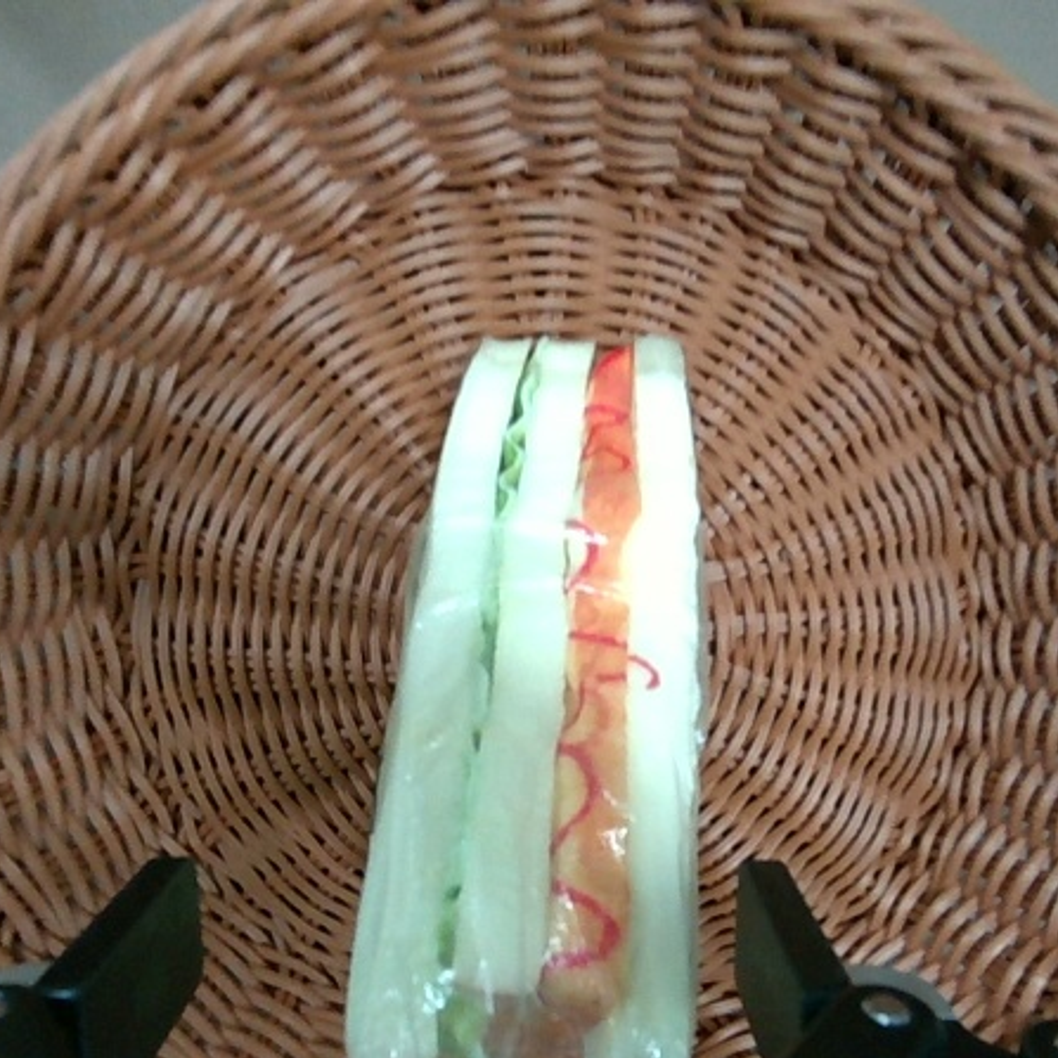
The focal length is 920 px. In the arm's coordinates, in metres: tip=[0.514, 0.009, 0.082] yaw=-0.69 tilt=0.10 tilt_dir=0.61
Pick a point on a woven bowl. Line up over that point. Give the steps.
Woven bowl: at (197, 330)
Going straight down, the gripper lands at: (475, 874)
Error right in the image ≈ -0.067 m
Error up in the image ≈ 0.109 m
Image right, in the arm's axes = (cos(yaw), sin(yaw)) = (cos(-0.69), sin(-0.69)) = (0.771, -0.637)
Image up, in the arm's axes = (-sin(yaw), cos(yaw)) = (0.637, 0.771)
Move = error right * image right + error up * image up = -0.067 * (0.771, -0.637) + 0.109 * (0.637, 0.771) = (0.018, 0.127) m
Goal = tip + move = (0.514, 0.009) + (0.018, 0.127) = (0.532, 0.136) m
Length of the move = sqrt(0.018^2 + 0.127^2) = 0.128 m
Lined up already (within 0.02 m)? 0.128 >= 0.02, so no
